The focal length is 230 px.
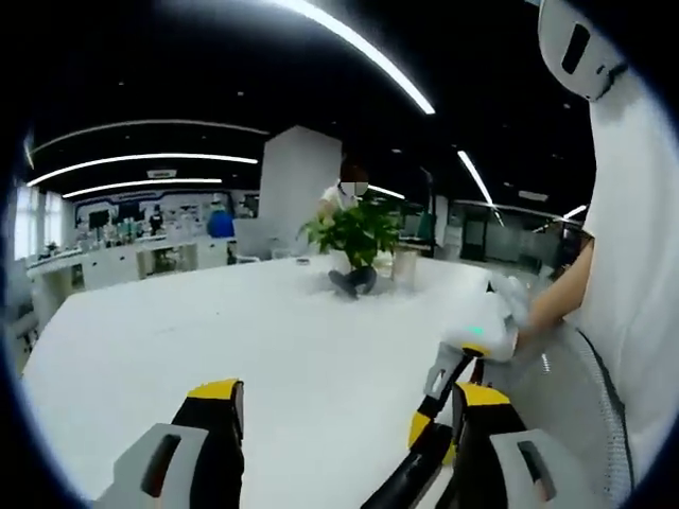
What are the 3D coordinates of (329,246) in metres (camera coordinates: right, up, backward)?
(-0.082, 0.092, -0.818)

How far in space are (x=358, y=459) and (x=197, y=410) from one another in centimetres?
21.5

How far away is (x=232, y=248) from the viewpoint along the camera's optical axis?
2.12m

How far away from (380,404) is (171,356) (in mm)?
391

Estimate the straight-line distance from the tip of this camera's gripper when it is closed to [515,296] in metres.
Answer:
0.15

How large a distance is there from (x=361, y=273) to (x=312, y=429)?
23.55 inches

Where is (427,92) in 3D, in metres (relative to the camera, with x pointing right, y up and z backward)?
(0.819, 1.948, -1.763)

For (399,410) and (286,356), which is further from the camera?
(286,356)

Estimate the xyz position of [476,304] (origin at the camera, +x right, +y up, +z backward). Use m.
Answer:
(0.114, -0.030, -0.181)

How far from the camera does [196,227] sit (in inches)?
90.78

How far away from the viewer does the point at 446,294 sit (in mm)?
822

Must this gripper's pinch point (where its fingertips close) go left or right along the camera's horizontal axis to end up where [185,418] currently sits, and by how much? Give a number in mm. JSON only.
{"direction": "left", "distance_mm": 64}

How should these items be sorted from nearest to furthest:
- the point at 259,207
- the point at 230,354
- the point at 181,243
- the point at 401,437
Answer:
the point at 401,437 → the point at 230,354 → the point at 181,243 → the point at 259,207

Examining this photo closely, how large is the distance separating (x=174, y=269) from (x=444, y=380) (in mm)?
3526

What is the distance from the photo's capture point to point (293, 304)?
639mm

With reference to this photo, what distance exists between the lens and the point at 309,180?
259.6cm

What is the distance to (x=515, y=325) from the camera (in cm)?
15.4

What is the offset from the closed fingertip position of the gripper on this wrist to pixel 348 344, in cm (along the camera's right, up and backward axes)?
(-0.4, -10.1, -33.0)

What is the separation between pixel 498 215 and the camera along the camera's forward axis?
3.58 metres

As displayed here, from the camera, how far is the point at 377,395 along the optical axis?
1.006 ft

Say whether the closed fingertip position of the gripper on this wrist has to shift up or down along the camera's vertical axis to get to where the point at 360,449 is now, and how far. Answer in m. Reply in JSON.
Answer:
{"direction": "down", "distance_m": 0.162}

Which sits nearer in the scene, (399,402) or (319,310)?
(399,402)

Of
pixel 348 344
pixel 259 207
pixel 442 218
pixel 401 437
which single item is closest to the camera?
pixel 401 437

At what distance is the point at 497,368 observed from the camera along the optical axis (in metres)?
0.18

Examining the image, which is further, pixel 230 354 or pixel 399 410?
pixel 230 354

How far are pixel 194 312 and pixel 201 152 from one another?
3.69m

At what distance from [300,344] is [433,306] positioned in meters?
0.44
